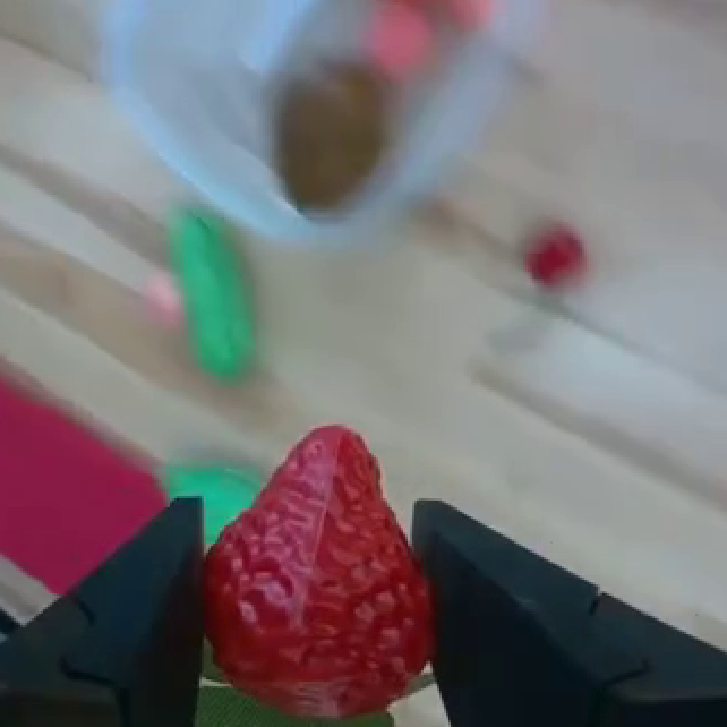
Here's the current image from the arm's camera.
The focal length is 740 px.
1. Is the small red strawberry at <318, 599> farther from the camera or closer to it than the red cherry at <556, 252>?
closer
2. From the camera's view, to reach the red cherry, which way must the small red strawberry at <318, 599> travel horizontally?
right
3. Tell me whether the small red strawberry at <318, 599> needs to go down or up in the image to reach the red cherry.
up
